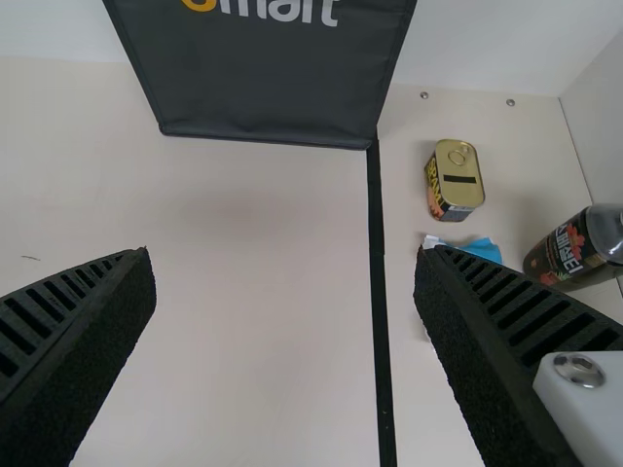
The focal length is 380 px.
What's the distance to pixel column 607, row 31 from the camera position (m)?
0.514 m
i need the depth for pixel column 12, row 303
(in m)
0.082 m
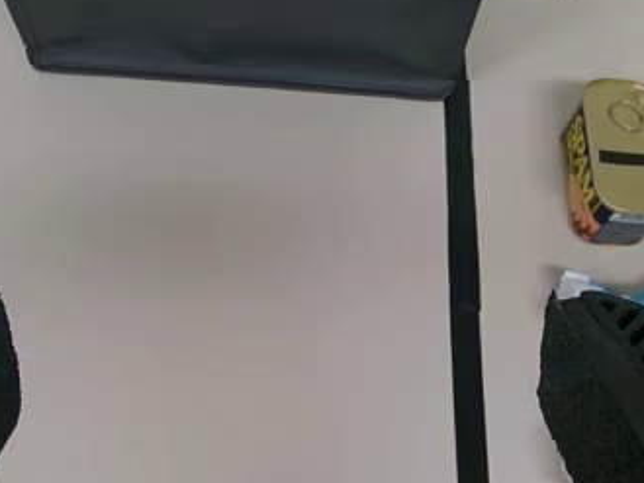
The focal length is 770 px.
What's the distance to pixel column 470, row 298 from the camera position (m)?
0.475 m
i need the depth for pixel column 509, row 157
(in m)
0.524 m
